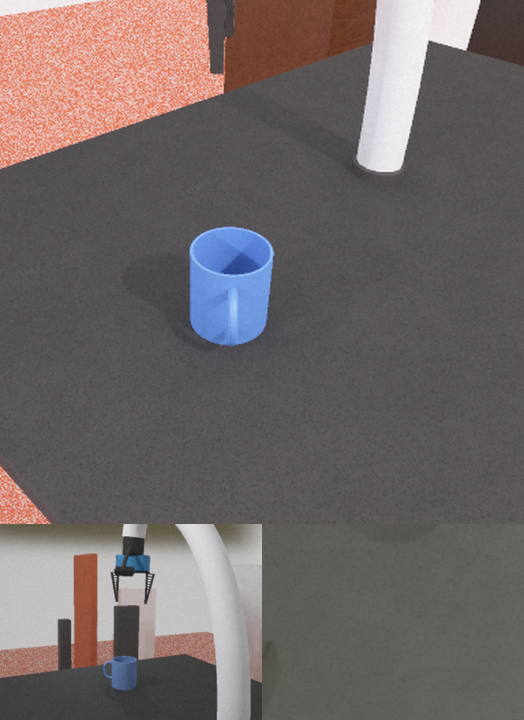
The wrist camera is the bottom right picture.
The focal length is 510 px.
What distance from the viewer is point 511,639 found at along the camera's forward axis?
1.595 feet

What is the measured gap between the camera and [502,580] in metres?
0.449

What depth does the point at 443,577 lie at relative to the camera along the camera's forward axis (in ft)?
1.484

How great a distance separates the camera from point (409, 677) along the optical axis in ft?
1.720

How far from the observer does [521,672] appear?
0.509 metres

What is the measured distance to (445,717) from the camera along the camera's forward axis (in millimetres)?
553

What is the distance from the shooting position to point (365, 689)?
0.538 meters

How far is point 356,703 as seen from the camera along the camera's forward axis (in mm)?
551
